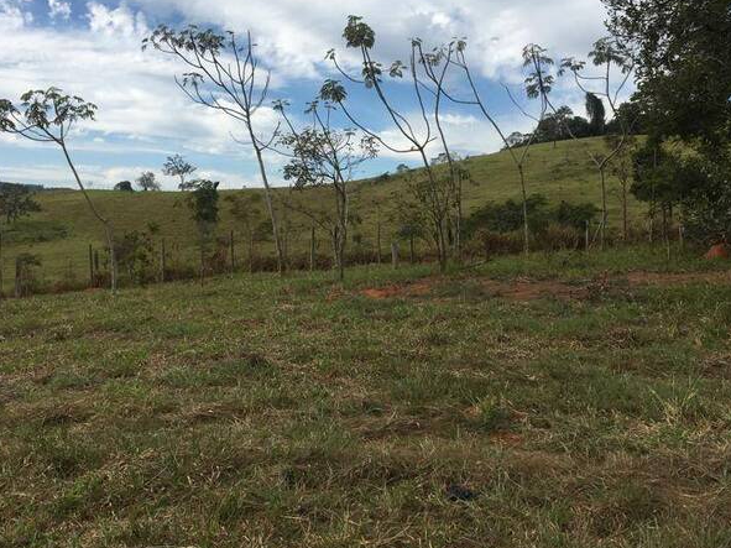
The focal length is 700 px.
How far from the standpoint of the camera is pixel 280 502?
3808 millimetres

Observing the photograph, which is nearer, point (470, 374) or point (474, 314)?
point (470, 374)

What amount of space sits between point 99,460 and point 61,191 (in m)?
74.7

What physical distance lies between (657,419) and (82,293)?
18647 millimetres

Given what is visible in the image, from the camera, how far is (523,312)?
1014 cm

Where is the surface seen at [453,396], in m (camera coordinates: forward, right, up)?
(5.84, 0.73, -1.02)

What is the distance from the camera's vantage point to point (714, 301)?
32.5ft

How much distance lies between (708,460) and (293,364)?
424cm

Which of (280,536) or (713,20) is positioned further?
(713,20)

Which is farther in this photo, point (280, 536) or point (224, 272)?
point (224, 272)

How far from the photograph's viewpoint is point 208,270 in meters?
24.2

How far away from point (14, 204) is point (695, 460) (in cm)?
2959

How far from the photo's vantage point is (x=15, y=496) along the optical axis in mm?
4076

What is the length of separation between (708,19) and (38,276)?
914 inches

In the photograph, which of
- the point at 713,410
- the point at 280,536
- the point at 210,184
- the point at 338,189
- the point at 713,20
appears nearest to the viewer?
the point at 280,536

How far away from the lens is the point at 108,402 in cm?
607

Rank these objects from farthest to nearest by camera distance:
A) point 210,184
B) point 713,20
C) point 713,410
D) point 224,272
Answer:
point 210,184
point 224,272
point 713,20
point 713,410

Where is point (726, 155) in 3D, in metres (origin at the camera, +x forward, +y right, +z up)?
(8.98, 4.63, 1.52)

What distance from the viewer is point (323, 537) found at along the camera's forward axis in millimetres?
3437

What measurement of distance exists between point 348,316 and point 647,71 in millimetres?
6840

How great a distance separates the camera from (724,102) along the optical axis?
487 inches

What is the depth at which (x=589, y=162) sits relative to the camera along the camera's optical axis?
161 feet

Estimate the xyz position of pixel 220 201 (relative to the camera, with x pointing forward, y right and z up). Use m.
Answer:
(49.06, -10.08, 5.08)
